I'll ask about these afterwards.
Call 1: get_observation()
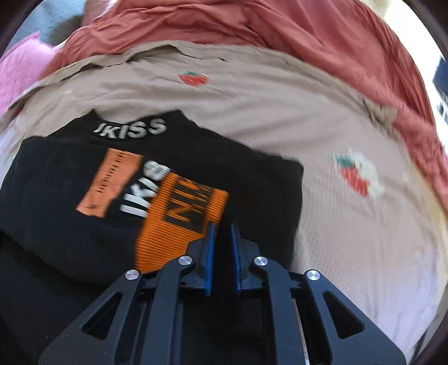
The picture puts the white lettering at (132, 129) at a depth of 16.3 centimeters.
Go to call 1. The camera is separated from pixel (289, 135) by 20.1 centimeters.
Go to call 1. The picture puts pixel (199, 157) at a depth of 15.3 centimeters.
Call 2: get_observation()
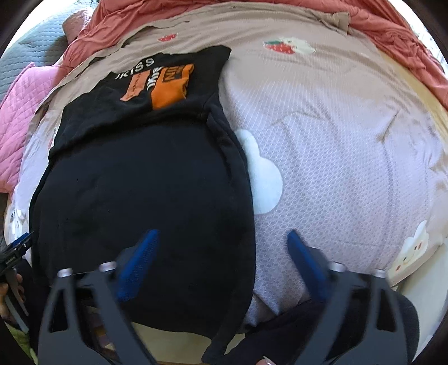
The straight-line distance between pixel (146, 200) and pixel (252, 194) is 9.8 centimeters.
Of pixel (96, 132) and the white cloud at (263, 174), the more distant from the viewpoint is pixel (96, 132).
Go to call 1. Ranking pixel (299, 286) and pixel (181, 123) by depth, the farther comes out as pixel (181, 123).
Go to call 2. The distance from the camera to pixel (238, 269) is 11.9 centimeters.
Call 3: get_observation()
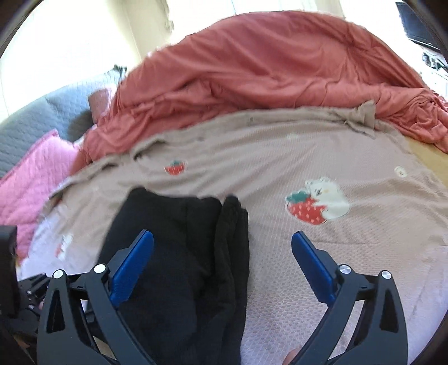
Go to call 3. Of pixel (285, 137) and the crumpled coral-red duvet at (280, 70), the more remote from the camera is the crumpled coral-red duvet at (280, 70).
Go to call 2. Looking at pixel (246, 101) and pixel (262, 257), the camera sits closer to pixel (262, 257).
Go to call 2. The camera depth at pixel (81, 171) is 18.3 centimeters.
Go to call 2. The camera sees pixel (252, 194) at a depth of 14.5 centimeters.
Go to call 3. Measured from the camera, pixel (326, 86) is 36.9 centimeters away.
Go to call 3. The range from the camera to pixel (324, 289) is 6.1 centimeters.
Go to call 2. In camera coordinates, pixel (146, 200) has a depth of 15.1 centimeters.
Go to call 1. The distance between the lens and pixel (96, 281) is 8.0 centimeters.
